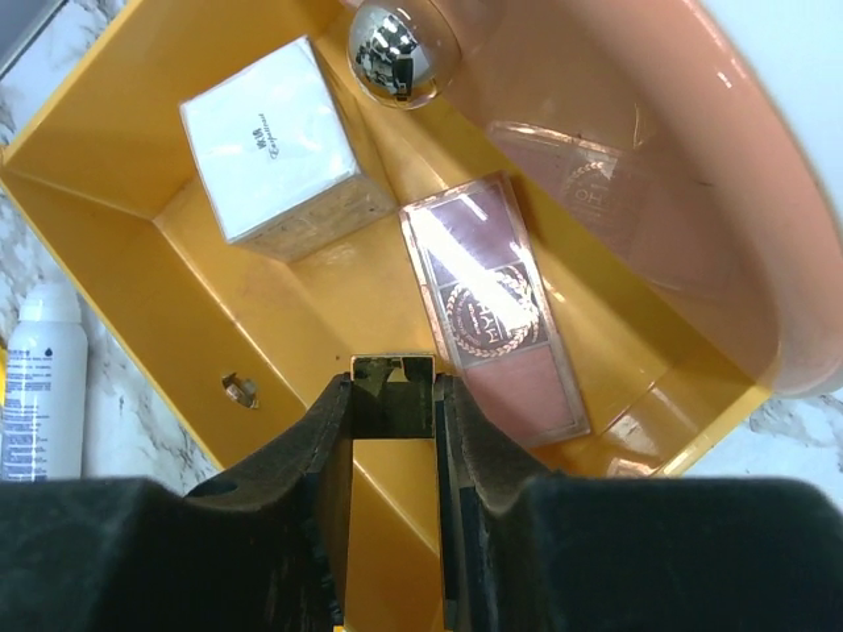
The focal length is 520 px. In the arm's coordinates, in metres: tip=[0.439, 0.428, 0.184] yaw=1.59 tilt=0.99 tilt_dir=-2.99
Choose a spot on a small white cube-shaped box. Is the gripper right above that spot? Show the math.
Small white cube-shaped box: at (285, 154)
Where the gripper would land: (405, 387)
Error right in the image ≈ -0.044 m
Error up in the image ≈ 0.080 m
Image right, in the arm's axes = (cos(yaw), sin(yaw)) = (cos(1.59), sin(1.59)) = (-0.019, 1.000)
Image up, in the arm's axes = (-sin(yaw), cos(yaw)) = (-1.000, -0.019)
Move = error right × image right + error up × image up = -0.044 × (-0.019, 1.000) + 0.080 × (-1.000, -0.019) = (-0.079, -0.046) m
Target = tip + move = (0.439, 0.428) + (-0.079, -0.046) = (0.360, 0.382) m
Distance to move = √((-0.079)² + (-0.046)²) = 0.091 m
Lined up (within 0.02 m)? 0.091 ≥ 0.02, so no
